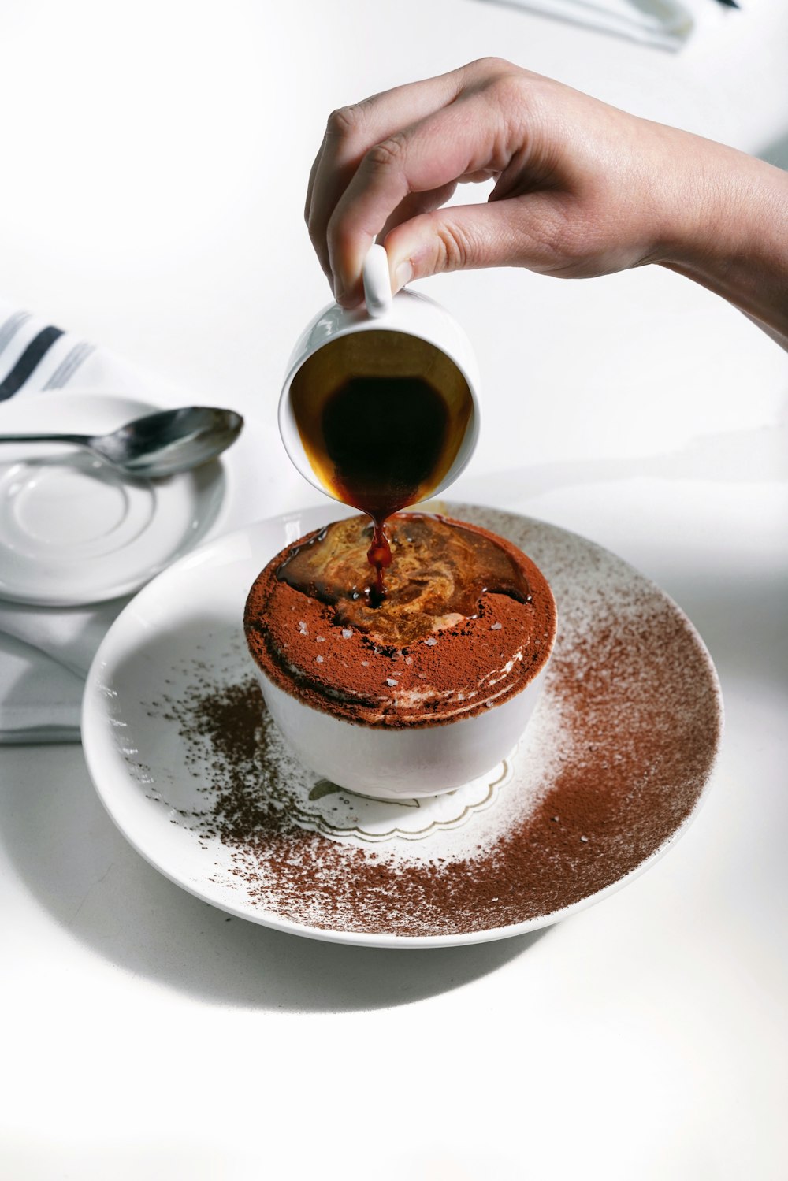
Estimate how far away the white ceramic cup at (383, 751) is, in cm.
56.1
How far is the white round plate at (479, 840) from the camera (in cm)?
58.9
